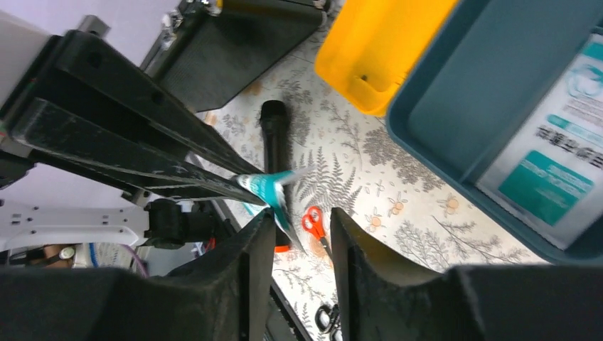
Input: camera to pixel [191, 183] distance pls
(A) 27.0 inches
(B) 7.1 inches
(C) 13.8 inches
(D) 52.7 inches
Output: (B)
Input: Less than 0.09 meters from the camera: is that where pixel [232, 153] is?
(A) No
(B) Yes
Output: (A)
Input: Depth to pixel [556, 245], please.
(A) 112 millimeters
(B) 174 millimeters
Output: (B)
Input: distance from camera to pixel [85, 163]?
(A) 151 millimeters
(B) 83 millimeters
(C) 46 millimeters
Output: (A)
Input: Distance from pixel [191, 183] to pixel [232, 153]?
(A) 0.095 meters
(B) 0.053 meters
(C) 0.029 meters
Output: (C)
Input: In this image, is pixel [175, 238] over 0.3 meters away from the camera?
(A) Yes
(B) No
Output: (A)
